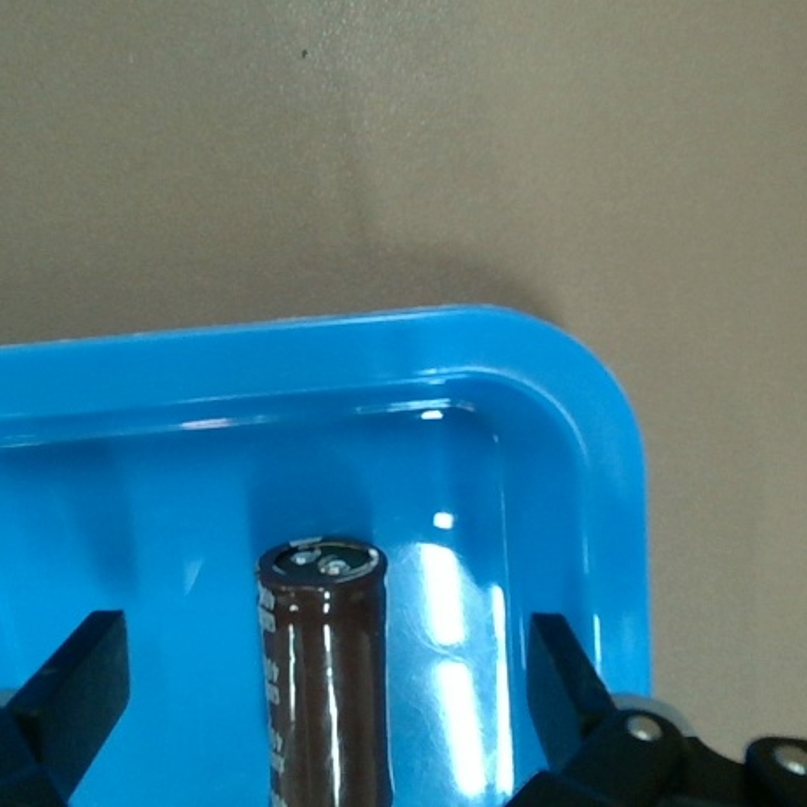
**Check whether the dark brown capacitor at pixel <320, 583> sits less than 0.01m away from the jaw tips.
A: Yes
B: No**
B: No

